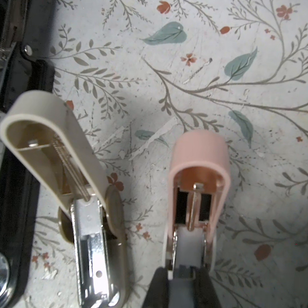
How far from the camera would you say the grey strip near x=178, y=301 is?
around 0.076 m
